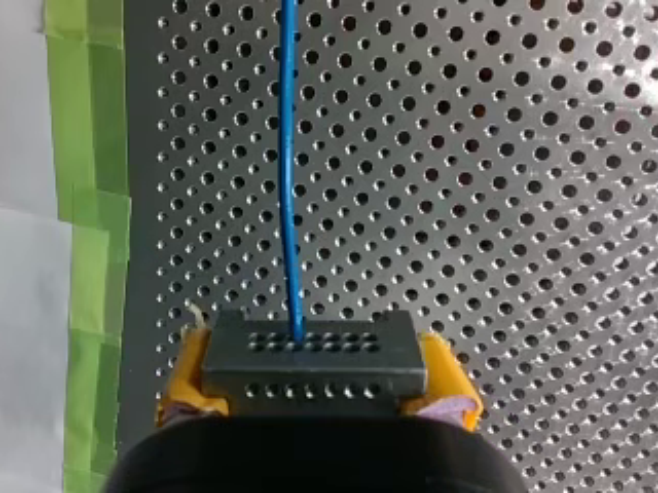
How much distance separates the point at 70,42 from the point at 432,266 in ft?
0.867

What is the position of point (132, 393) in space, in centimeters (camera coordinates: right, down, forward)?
(-14.7, 11.0, 45.8)

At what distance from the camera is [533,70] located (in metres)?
0.355

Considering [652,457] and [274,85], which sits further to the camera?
[652,457]

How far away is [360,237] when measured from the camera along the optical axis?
39.8 centimetres

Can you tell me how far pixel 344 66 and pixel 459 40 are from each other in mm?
66

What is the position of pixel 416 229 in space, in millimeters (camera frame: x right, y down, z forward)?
(55, -11, 392)

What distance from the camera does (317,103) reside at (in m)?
0.375

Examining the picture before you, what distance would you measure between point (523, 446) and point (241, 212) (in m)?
0.252

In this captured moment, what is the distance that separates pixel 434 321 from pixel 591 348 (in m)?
0.099

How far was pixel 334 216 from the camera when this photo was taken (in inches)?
15.57

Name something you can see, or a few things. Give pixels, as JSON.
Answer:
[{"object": "dark grey connector", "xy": [315, 356]}]

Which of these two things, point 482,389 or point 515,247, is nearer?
point 515,247

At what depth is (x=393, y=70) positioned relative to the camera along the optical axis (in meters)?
0.364

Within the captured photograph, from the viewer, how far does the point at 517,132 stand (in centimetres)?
36.7

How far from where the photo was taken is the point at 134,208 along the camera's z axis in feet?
1.344

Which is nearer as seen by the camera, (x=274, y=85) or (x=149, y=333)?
(x=274, y=85)

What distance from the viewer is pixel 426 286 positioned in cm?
40.5
